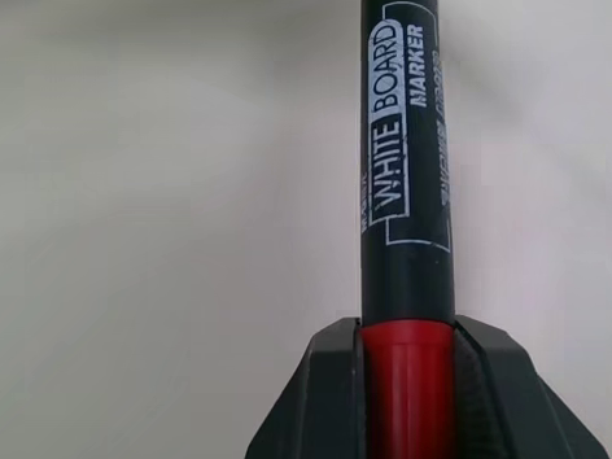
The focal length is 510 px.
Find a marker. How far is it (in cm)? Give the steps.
Location: (403, 204)
Endpoints: (362, 255), (450, 254)
Size in the image = √((450 − 362)² + (255 − 254)²) = 88 px
Actual size ≈ 1.6 cm
Distance = focal length × actual size / size in the image = 510 × 1.6 / 88 = 9.3 cm
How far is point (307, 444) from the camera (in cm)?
6.2
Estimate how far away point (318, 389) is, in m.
0.07
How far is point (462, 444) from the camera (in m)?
0.08
